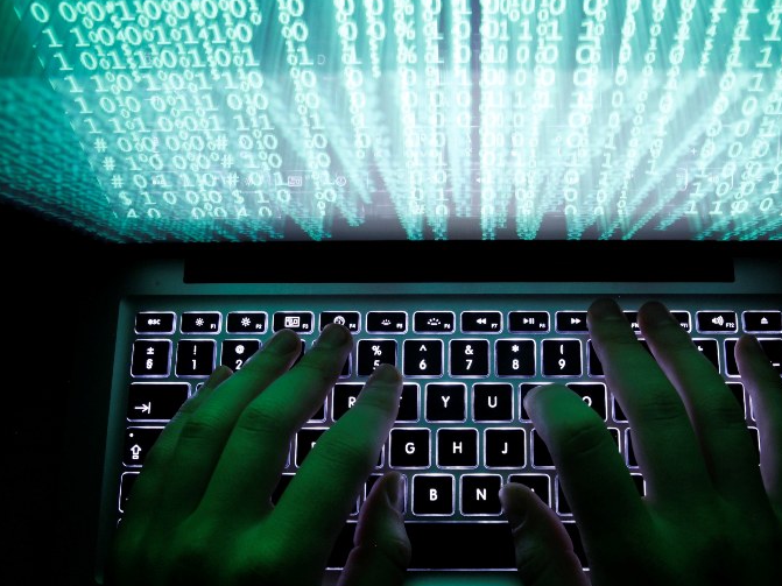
> What's the camera's distance to the backlit keyboard located at (435, 400), in inches?
That's 9.8in.
